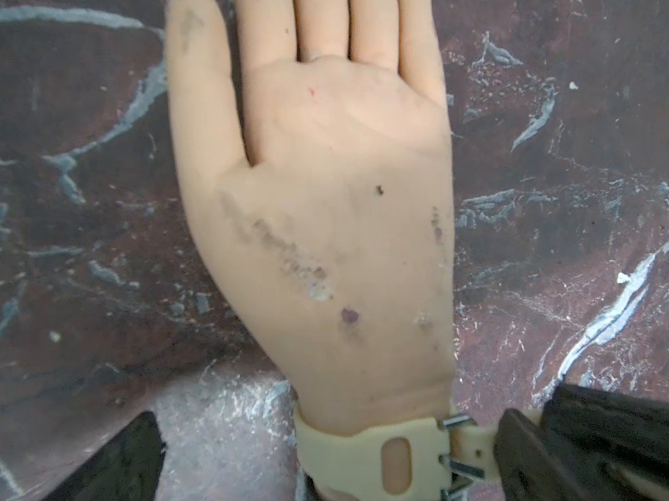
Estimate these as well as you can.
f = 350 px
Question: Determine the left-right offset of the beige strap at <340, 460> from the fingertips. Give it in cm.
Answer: 0.4 cm to the right

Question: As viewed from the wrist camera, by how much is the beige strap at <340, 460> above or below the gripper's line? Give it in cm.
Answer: 0.7 cm down

